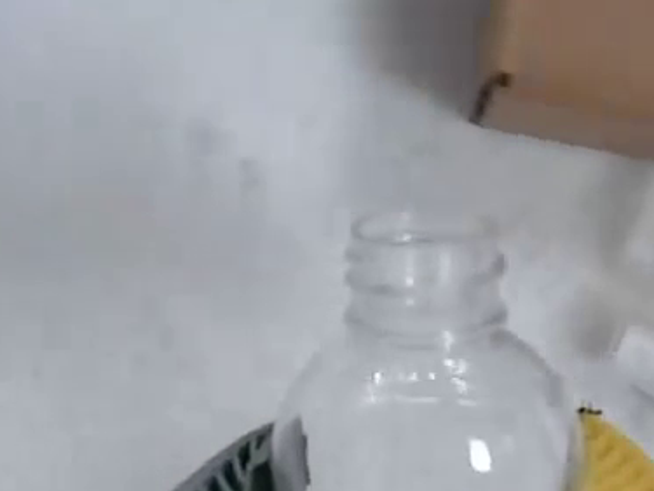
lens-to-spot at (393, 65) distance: 216 mm
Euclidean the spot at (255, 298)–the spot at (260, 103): 53 mm
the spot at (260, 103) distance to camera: 217 mm
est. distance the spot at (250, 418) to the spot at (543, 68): 123 mm
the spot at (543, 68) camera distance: 209 mm
